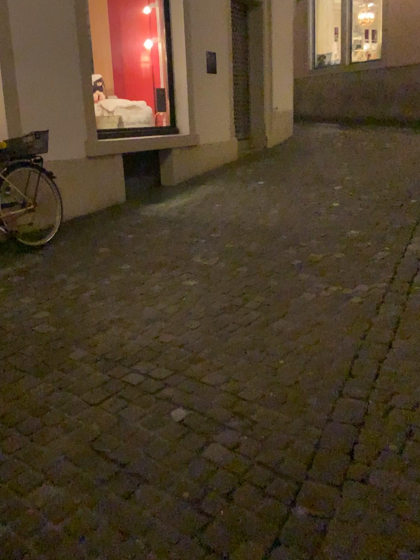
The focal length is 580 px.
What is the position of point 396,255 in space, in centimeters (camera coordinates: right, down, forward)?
(133, -18, 416)

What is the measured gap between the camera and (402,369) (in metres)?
2.66

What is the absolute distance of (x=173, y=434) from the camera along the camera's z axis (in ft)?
7.54

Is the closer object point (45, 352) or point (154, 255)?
point (45, 352)

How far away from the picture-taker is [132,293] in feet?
12.0

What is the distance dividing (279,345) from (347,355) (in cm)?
34

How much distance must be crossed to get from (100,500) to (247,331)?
137cm

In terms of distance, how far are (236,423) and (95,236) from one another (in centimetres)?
296

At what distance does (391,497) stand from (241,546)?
1.71ft

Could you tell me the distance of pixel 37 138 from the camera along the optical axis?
476 centimetres

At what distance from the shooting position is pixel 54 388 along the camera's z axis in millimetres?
2626

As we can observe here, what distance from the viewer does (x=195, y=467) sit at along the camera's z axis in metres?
2.12

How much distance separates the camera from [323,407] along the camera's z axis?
2.44m

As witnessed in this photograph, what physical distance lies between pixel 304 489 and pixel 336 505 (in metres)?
0.12

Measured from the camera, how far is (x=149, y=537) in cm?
181

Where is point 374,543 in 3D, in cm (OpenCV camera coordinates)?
(48, 77, 175)

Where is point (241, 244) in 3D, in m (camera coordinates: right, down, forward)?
(0.25, -0.28, 4.56)

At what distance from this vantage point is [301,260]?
13.6ft

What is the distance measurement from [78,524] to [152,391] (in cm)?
79
